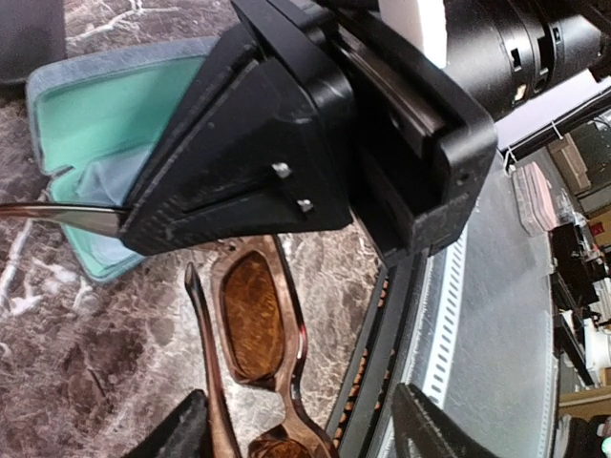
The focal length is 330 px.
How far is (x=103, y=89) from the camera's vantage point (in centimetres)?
12.2

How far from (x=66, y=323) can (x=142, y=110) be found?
0.411ft

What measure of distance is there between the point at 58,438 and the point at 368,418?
211 millimetres

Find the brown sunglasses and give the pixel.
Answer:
[256, 319]

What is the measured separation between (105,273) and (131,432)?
89 mm

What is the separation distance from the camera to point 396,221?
0.085 meters

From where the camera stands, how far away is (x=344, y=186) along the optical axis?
0.094m

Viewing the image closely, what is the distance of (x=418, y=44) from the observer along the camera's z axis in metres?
0.062

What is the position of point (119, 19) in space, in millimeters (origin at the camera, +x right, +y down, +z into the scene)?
(-163, -193, 227)

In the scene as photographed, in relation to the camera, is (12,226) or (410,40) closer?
(410,40)

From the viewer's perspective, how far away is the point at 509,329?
38.6cm

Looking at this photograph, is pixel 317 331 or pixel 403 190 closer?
pixel 403 190

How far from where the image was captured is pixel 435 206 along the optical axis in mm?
66

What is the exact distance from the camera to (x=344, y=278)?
25.8 centimetres

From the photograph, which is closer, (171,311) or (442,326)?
(171,311)

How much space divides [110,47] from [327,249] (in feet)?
0.822

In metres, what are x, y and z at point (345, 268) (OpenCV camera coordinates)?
(0.039, 0.031, 0.262)

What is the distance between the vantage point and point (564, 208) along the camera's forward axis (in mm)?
584
